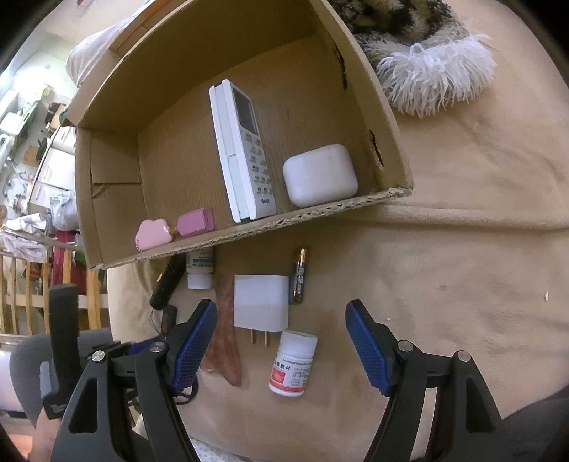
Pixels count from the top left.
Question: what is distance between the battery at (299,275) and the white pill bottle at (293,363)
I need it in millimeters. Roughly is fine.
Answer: ~64 millimetres

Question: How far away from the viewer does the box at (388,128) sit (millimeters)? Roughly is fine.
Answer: ~65 millimetres

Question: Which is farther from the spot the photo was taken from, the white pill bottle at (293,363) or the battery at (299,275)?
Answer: the battery

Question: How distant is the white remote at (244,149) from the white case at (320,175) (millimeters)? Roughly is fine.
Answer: ~58 millimetres

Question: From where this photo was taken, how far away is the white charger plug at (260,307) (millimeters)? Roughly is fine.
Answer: ~154 millimetres

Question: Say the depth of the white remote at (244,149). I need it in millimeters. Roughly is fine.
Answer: ~143 millimetres

